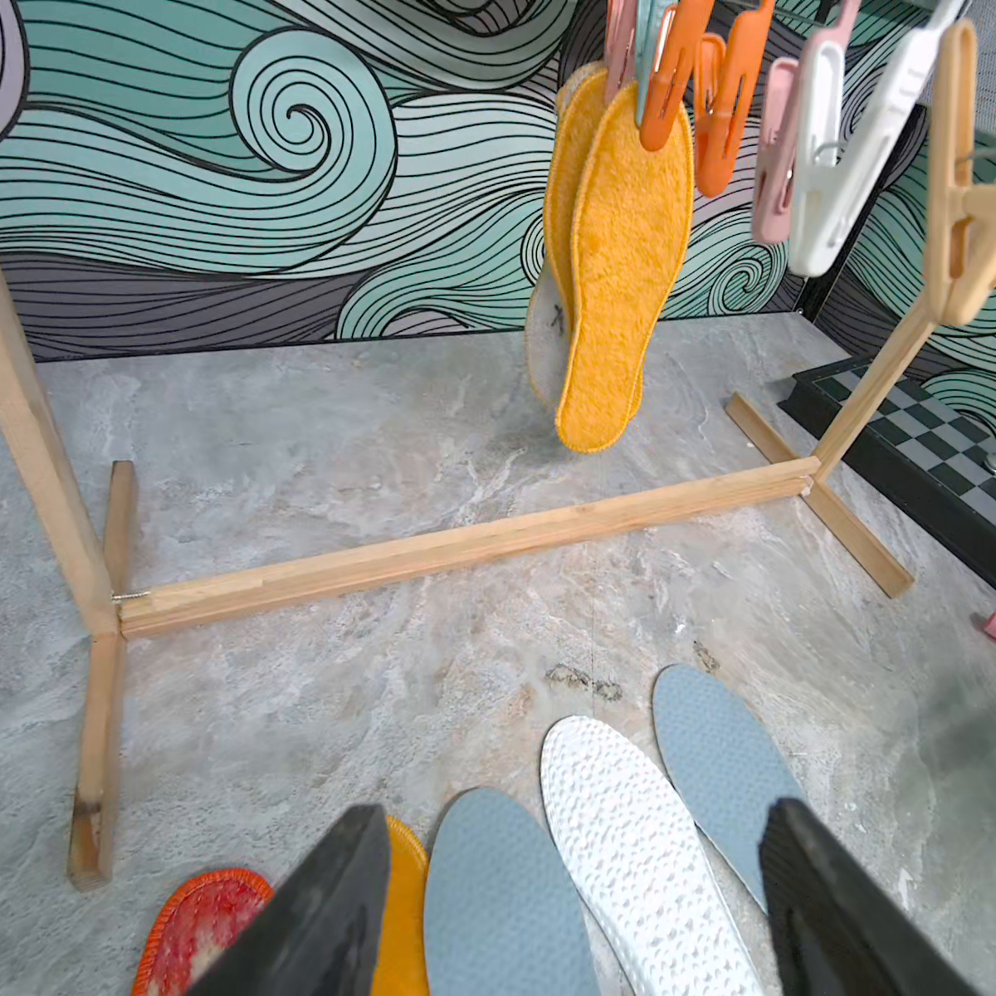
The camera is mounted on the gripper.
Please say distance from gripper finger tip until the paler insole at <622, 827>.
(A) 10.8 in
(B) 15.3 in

(A) 10.8 in

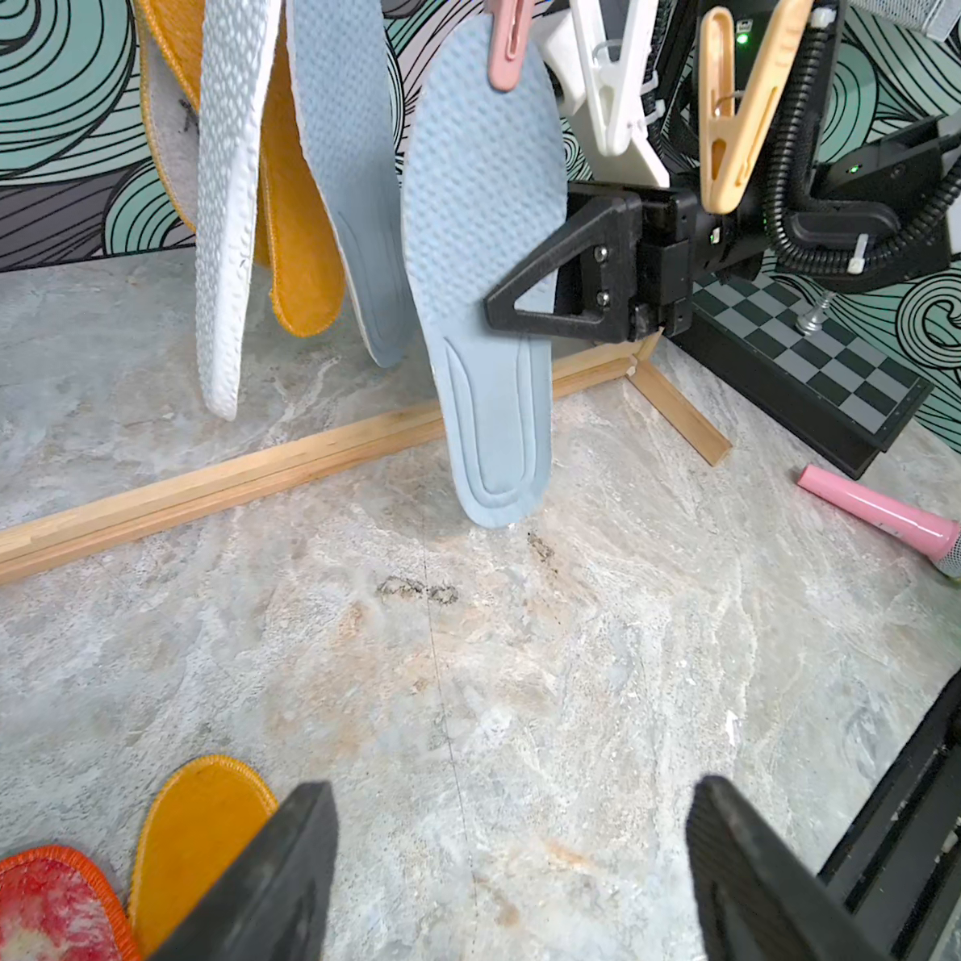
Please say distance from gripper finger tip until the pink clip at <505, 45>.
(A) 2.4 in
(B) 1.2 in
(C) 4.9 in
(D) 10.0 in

(D) 10.0 in

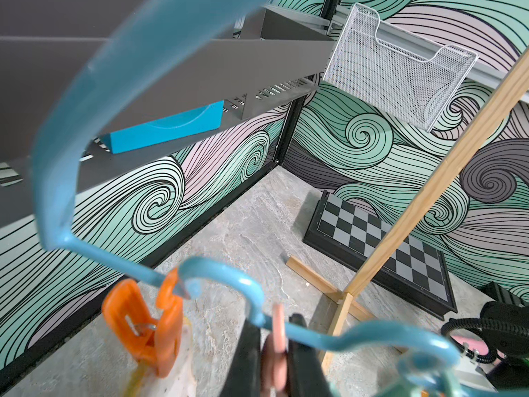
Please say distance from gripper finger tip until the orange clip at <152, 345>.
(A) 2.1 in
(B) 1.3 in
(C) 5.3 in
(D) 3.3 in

(A) 2.1 in

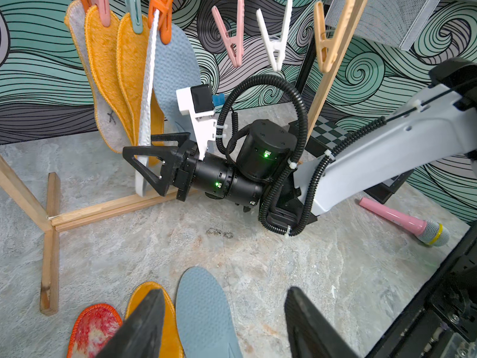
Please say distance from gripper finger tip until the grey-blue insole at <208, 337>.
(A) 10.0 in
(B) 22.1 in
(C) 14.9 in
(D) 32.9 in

(A) 10.0 in

